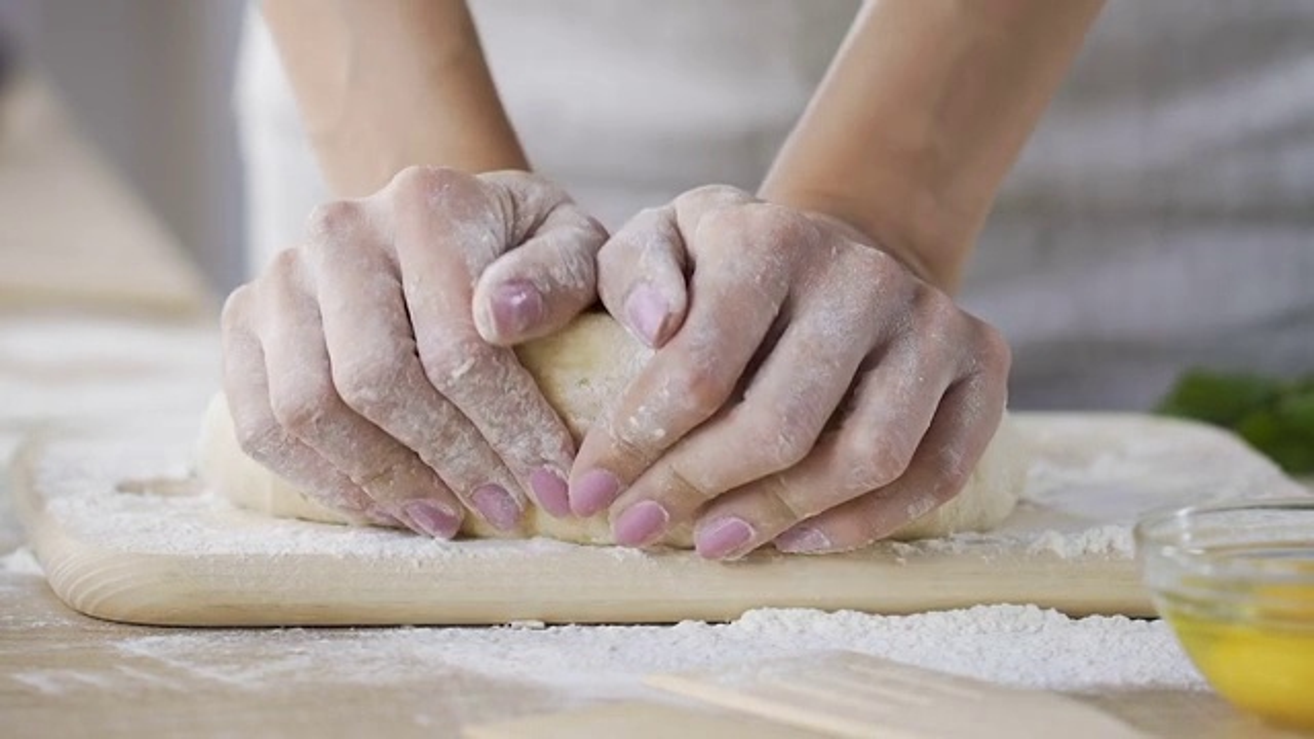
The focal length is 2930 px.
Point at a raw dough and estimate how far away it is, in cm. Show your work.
Position in the image: (582, 401)
Edges: (206, 432), (1025, 456)
Span in pixels = sqrt((1025 - 206)^2 + (456 - 432)^2) = 819 px
Real span ≈ 22.5 cm
Depth = focal length * real span / span in pixels = 2930 * 22.5 / 819 = 80.5 cm
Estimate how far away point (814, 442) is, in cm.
74.9
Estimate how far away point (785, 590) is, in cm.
76.1
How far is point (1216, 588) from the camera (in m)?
0.64
